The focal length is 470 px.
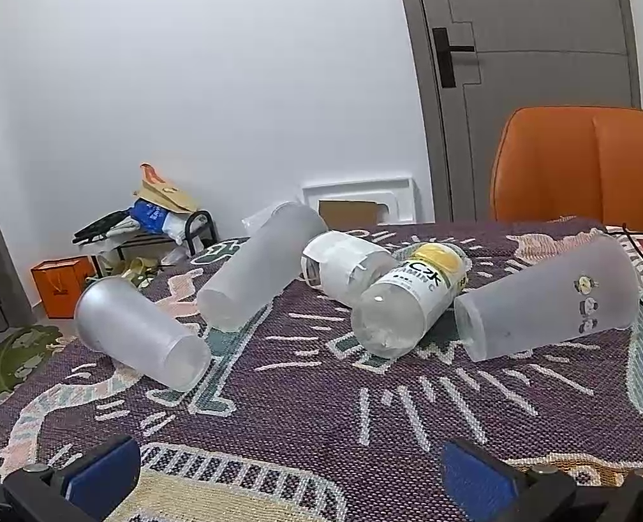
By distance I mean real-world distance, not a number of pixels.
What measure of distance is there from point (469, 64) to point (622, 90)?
2.002ft

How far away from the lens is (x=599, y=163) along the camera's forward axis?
2.667 feet

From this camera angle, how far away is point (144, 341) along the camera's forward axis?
1.345 feet

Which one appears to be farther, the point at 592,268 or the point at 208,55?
the point at 208,55

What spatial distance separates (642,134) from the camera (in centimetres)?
76.3

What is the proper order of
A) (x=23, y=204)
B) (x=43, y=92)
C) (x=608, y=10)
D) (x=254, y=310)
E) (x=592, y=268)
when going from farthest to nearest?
(x=23, y=204) > (x=43, y=92) > (x=608, y=10) > (x=254, y=310) > (x=592, y=268)

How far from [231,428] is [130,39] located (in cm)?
212.0

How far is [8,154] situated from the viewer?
91.50 inches

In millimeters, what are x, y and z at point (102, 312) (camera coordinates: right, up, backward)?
(-218, -47, -438)

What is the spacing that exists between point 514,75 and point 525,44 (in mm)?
134

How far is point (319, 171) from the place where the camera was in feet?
6.43

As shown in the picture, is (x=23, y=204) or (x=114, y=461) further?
(x=23, y=204)

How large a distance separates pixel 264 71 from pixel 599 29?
52.93 inches

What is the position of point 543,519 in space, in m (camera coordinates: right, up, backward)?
(0.039, -0.042, -0.066)

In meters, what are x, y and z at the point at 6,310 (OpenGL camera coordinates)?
(-2.010, -0.259, -2.561)

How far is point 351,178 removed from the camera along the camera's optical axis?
1.93 m

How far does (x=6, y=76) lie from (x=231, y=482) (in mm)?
2794

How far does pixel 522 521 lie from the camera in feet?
0.22

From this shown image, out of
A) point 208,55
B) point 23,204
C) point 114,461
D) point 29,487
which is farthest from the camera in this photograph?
point 23,204

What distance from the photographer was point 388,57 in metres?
1.71

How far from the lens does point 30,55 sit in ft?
6.71

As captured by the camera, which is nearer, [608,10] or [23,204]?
[608,10]

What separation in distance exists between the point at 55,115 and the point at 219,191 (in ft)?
3.44
